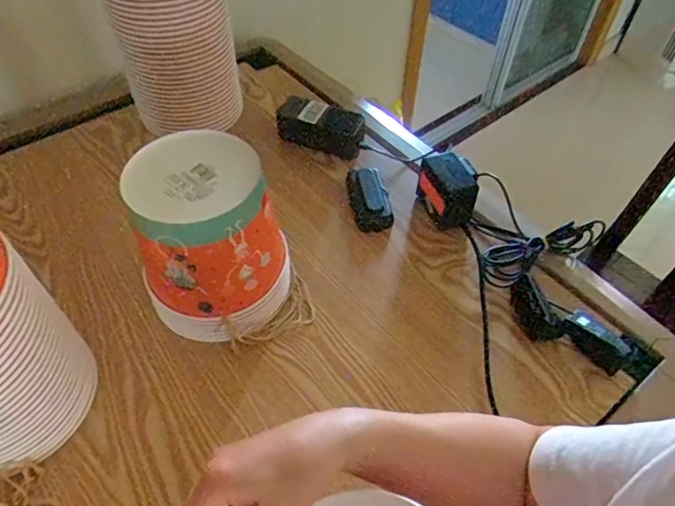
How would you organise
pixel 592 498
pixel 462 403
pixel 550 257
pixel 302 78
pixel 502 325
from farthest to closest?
1. pixel 302 78
2. pixel 550 257
3. pixel 502 325
4. pixel 462 403
5. pixel 592 498

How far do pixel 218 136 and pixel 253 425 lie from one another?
0.300 meters

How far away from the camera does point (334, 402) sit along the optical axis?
53.0cm

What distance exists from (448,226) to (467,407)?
24.5cm

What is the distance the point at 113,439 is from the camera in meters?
0.500

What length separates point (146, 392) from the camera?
1.747ft

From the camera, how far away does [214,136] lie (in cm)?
52.2

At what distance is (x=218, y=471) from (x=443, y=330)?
340 millimetres

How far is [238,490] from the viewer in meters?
0.308

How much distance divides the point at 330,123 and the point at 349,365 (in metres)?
0.378

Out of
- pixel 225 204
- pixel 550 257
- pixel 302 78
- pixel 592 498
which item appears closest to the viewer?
pixel 592 498

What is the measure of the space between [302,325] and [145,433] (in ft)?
0.646

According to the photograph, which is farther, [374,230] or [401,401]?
[374,230]

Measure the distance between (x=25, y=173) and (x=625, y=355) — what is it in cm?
84.2

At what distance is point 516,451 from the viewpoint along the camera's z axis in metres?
0.406

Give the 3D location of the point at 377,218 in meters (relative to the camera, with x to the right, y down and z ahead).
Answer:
(0.054, -0.048, 0.685)

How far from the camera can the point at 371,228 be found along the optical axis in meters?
0.678

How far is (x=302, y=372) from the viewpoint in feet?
1.801

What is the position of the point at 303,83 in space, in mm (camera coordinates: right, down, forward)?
(-62, -314, 928)

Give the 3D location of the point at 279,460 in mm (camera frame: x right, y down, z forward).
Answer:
(-37, 132, 319)

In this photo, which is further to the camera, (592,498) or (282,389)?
(282,389)

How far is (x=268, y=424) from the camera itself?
51.3 cm

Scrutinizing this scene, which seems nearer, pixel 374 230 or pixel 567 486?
pixel 567 486
